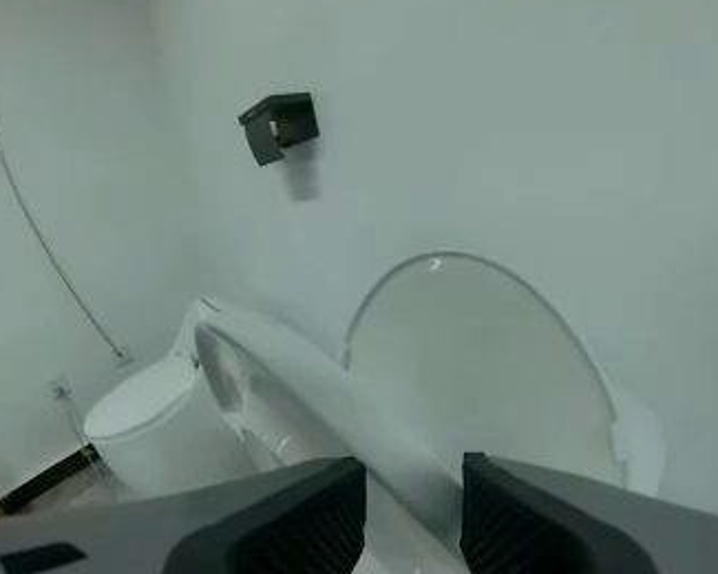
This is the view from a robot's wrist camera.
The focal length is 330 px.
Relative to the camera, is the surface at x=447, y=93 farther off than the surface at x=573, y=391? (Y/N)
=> Y
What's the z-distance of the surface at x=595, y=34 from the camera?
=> approx. 28.0 centimetres
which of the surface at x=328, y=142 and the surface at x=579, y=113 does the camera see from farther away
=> the surface at x=328, y=142
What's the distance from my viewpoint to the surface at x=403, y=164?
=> approx. 57.6 centimetres
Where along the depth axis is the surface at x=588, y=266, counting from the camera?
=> approx. 39.9 centimetres
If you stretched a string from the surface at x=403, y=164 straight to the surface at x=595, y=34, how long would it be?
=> approx. 36.5 centimetres
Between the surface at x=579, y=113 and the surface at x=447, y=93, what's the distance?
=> approx. 20.5 centimetres
